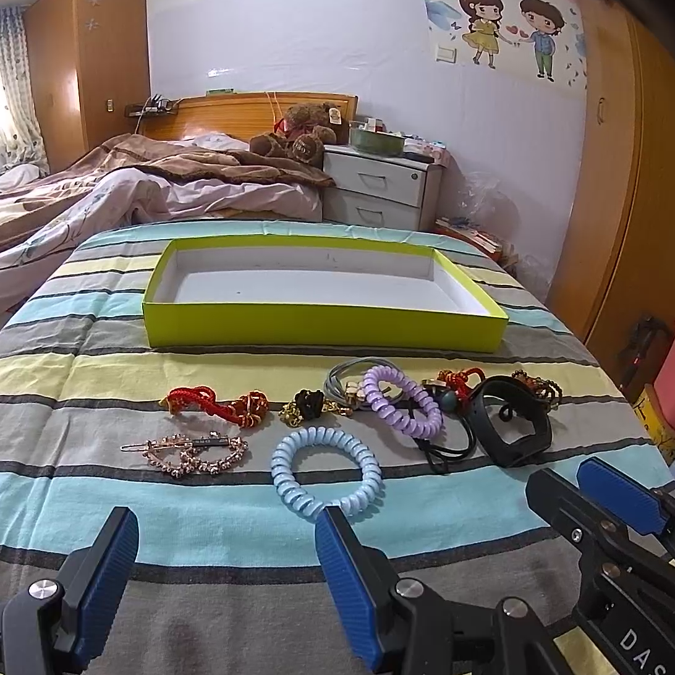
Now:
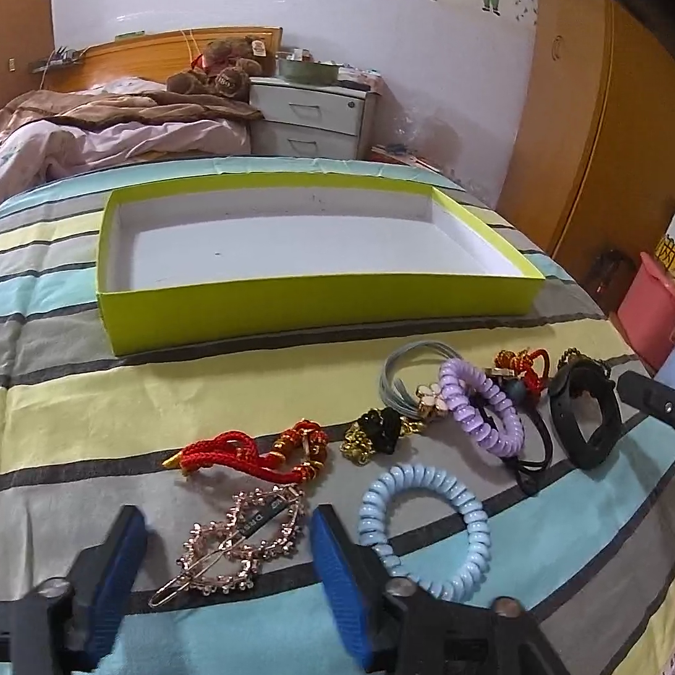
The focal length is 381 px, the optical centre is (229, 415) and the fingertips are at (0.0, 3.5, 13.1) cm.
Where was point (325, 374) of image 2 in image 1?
[286, 372]
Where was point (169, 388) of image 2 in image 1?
[177, 367]
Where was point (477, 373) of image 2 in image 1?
[407, 380]
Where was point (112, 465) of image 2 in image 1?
[129, 403]
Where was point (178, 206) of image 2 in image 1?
[221, 256]
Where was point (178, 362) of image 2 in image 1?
[189, 354]
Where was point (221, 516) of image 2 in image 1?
[181, 435]
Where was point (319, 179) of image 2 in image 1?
[345, 243]
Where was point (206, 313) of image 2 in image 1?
[211, 324]
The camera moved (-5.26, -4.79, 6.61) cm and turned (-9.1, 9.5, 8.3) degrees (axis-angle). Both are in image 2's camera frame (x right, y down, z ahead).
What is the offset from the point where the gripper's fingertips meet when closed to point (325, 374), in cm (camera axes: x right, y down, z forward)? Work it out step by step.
In image 1: (286, 372)
Lens distortion: small
With the camera's turn undone = (286, 372) rotated by (9.1, -9.5, -8.3) degrees = (212, 306)
Disparity in x = 212 - 325 = -113 px
Pixels from centre = 212 - 229 = -17 px
Depth = (focal length * move right - pixels from centre * move ahead) / disparity = (381 * (-5.26) - (-17) * 6.61) / (-113) = (-2004.06 - (-112.37)) / (-113) = -1891.69 / (-113) = 16.7 cm
Right of the camera = (x - centre x) * depth / focal length = (325 - 229) * 16.7 / 381 = 4.2 cm
Down from the camera = (y - centre y) * depth / focal length = (374 - 415) * 16.7 / 381 = -1.8 cm
Offset = (right, down, depth) - fingertips = (4.2, -1.8, 16.7) - (0.0, 3.5, 13.1) = (4.2, -5.3, 3.6) cm
Between the fingers? no
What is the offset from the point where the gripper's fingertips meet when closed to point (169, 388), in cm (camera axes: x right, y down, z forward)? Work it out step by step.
In image 1: (177, 367)
Lens distortion: small
With the camera's turn undone = (177, 367) rotated by (9.1, -9.5, -8.3) degrees = (96, 314)
Disparity in y = 314 - 388 = -74 px
Pixels from centre = 314 - 415 = -101 px
Depth = (focal length * move down - pixels from centre * move ahead) / disparity = (381 * (-4.79) - (-101) * 6.61) / (-74) = (-1824.99 - (-667.61)) / (-74) = -1157.38 / (-74) = 15.6 cm
Right of the camera = (x - centre x) * depth / focal length = (169 - 229) * 15.6 / 381 = -2.5 cm
Down from the camera = (y - centre y) * depth / focal length = (388 - 415) * 15.6 / 381 = -1.1 cm
Offset = (right, down, depth) - fingertips = (-2.5, -1.1, 15.6) - (0.0, 3.5, 13.1) = (-2.5, -4.6, 2.5) cm
Between the fingers? no
